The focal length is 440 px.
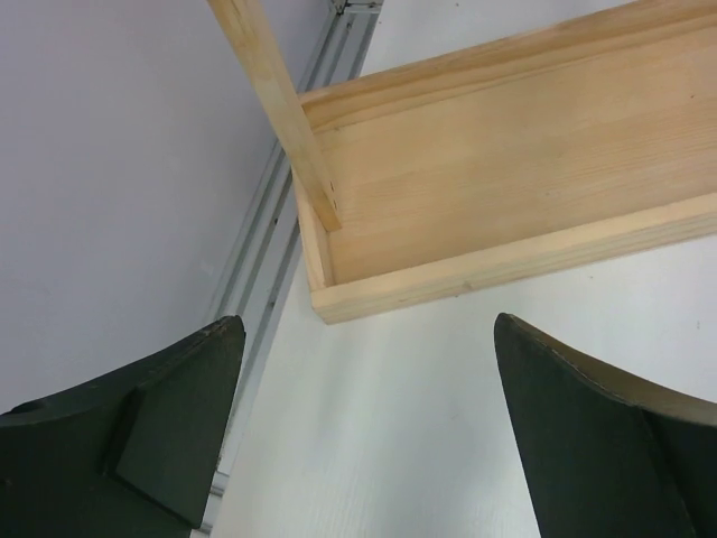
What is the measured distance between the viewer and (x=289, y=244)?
444 mm

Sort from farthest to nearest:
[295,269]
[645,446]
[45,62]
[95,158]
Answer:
[295,269]
[95,158]
[45,62]
[645,446]

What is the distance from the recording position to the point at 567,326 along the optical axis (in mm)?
363

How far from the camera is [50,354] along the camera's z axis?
1.018 feet

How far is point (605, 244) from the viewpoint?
0.35 metres

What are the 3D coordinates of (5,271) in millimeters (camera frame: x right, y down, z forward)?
(-225, 1, 271)

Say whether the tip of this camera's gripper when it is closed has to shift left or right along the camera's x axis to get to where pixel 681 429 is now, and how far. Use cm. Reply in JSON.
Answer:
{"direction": "right", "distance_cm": 4.3}

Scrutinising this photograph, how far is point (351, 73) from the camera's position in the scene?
53.7 cm

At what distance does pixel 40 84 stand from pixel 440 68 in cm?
34.0

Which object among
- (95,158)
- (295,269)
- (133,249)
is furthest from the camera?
(295,269)

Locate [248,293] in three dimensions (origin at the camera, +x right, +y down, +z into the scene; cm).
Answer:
(-11.9, 2.4, 44.8)

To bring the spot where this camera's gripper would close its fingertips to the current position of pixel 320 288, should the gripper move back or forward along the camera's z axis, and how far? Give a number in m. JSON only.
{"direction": "forward", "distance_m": 0.211}

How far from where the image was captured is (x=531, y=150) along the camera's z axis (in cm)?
43.0

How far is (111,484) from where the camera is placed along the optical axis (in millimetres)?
75

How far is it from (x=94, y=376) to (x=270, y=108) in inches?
10.08

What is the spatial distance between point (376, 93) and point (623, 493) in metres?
0.44

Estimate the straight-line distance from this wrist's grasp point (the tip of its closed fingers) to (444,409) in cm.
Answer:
23.5

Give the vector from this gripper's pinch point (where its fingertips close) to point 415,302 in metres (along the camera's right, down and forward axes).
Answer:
(0.043, 0.009, 0.234)

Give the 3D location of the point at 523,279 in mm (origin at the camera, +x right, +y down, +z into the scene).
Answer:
(140, 9, 383)

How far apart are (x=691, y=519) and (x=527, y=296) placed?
330mm

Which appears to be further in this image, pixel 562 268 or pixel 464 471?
pixel 562 268

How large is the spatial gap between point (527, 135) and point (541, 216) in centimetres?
9.4

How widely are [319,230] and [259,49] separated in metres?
0.18

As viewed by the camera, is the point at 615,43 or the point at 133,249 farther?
the point at 615,43

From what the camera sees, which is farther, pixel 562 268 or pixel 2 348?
pixel 562 268

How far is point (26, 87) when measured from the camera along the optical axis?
0.865 ft

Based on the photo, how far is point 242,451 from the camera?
1.210 ft
